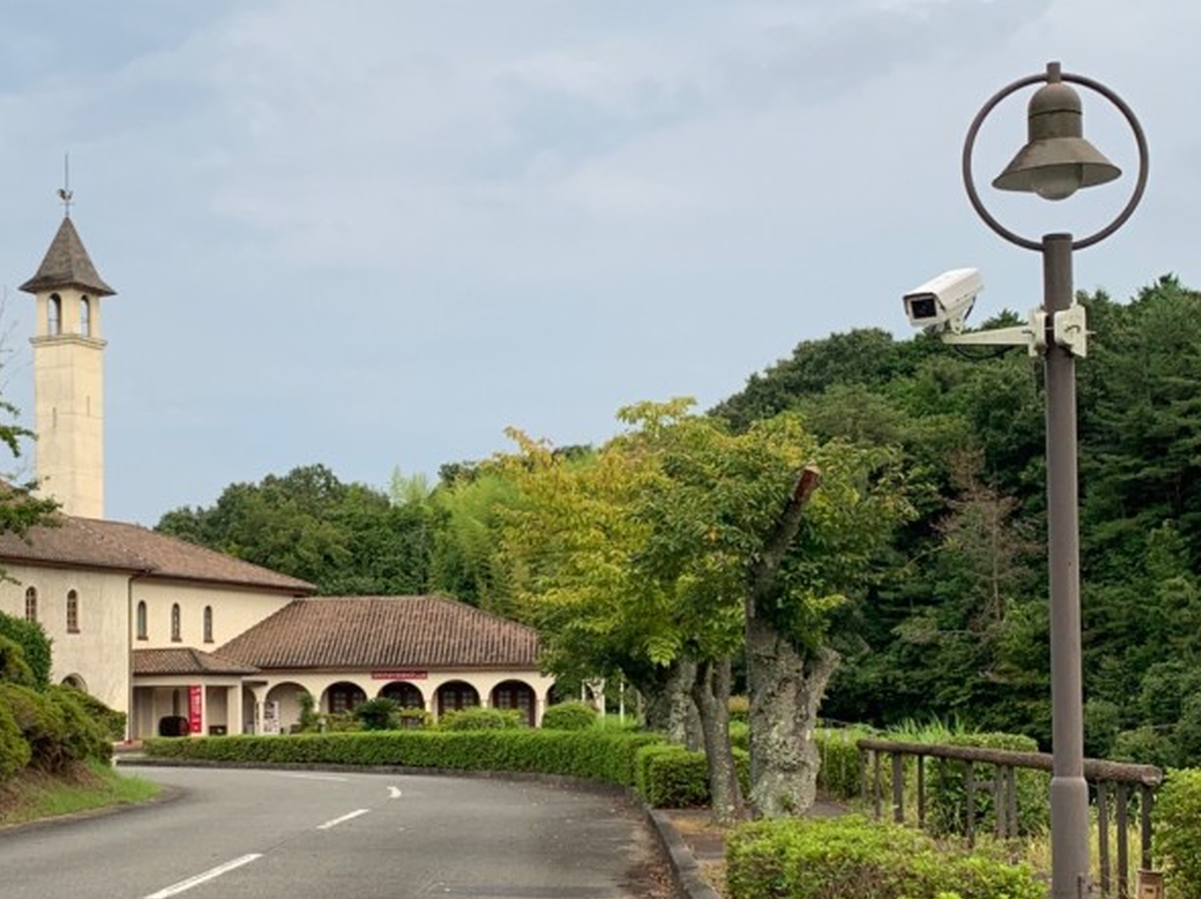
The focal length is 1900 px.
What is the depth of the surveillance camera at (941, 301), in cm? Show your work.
Endpoints: (901, 297), (978, 297)
True span ≈ 27.6 cm
Apparent span = 978 − 901 = 77 px
Distance from the camera = focal length × true span / apparent span = 1900 × 27.6 / 77 = 681.0 cm
